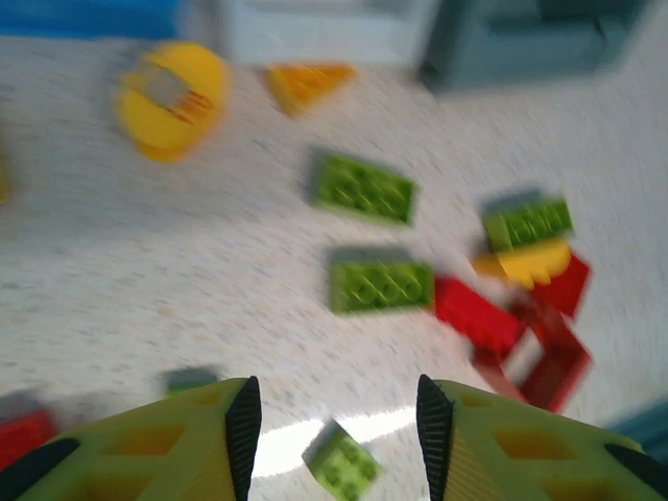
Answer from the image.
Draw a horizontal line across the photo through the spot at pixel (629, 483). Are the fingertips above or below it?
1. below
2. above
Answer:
2
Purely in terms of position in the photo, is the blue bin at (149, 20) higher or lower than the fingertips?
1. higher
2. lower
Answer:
1
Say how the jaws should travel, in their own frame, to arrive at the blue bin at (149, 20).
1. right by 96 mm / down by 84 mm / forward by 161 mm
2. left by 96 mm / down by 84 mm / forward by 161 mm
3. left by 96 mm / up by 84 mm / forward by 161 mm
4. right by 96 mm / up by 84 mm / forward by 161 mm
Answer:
3
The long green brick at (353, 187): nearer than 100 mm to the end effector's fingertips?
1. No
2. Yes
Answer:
1
